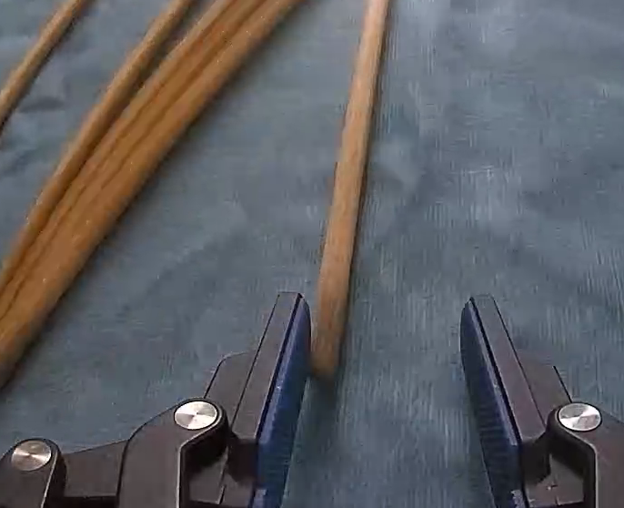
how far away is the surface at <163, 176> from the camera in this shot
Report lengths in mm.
173 mm.
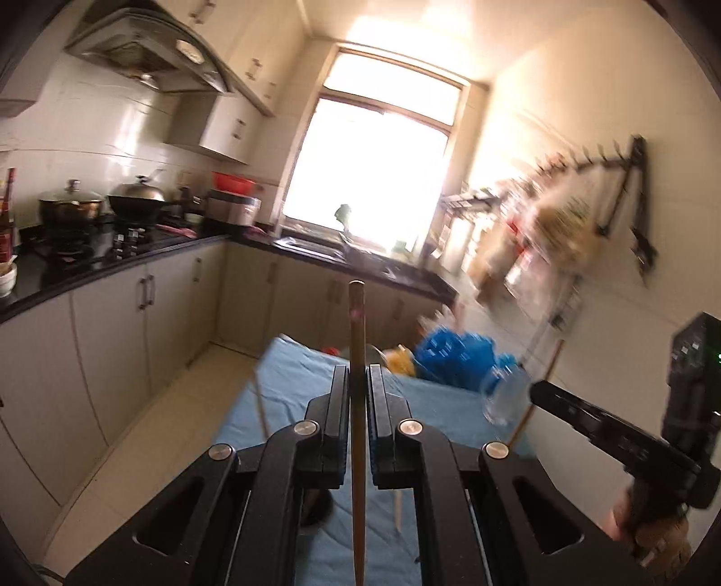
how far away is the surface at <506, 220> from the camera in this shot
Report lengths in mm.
961 mm.
